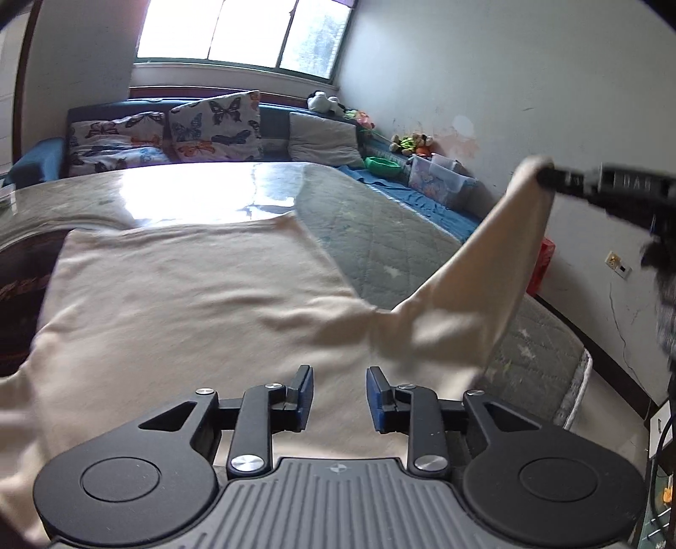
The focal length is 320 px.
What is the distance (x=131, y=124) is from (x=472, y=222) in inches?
87.13

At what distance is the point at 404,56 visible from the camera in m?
2.14

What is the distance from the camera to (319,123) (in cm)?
211.4

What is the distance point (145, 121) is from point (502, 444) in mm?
2057

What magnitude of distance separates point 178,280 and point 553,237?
2146mm

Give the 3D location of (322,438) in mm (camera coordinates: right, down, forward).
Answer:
(-10, 82, 172)

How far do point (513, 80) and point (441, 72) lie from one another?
2.080 feet

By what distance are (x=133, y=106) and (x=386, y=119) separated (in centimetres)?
209.6

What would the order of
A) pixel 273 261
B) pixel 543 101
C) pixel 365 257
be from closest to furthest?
pixel 273 261
pixel 365 257
pixel 543 101

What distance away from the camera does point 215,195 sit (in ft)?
1.42

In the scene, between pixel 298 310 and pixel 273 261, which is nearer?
pixel 298 310

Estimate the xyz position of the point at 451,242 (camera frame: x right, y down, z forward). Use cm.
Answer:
(19.6, -9.7, 52.1)

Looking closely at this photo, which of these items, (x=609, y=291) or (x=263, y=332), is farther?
(x=609, y=291)

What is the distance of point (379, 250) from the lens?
16.24 inches

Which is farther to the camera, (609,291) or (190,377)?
(609,291)

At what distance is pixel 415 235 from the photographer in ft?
1.62

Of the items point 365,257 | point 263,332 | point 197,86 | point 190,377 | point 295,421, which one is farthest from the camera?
point 197,86

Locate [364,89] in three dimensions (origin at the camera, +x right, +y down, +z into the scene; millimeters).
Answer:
(242, -2040, 2587)

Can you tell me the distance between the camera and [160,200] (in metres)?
0.38

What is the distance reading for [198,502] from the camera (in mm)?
47

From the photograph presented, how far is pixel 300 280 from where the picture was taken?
0.30 meters

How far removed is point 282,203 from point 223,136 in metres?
1.65

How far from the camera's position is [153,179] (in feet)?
1.44
